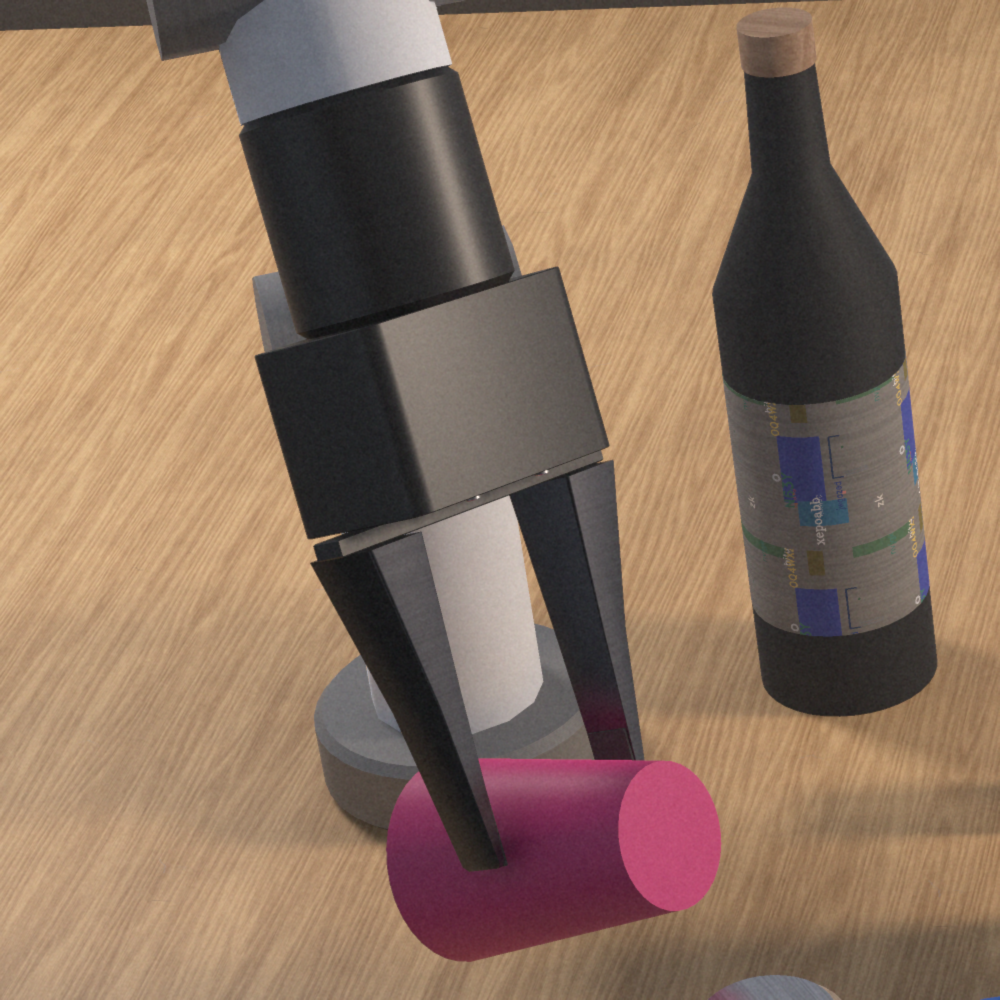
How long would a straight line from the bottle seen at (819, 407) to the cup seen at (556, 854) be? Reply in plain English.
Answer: Estimated: 0.4 meters.
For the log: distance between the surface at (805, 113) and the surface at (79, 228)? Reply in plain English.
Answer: ~0.8 meters
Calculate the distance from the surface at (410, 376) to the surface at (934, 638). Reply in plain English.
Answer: Roughly 0.5 meters.
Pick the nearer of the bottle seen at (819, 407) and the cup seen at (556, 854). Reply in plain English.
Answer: That would be the cup.
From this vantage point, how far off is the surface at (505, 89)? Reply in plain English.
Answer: Roughly 2.3 meters from the viewpoint.
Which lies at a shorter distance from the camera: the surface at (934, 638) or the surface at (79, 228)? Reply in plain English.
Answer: The closer one is the surface at (934, 638).
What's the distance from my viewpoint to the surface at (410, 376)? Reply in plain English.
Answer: Roughly 1.2 meters from the viewpoint.
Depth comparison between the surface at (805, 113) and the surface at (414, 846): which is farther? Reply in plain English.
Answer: The surface at (805, 113) is deeper.
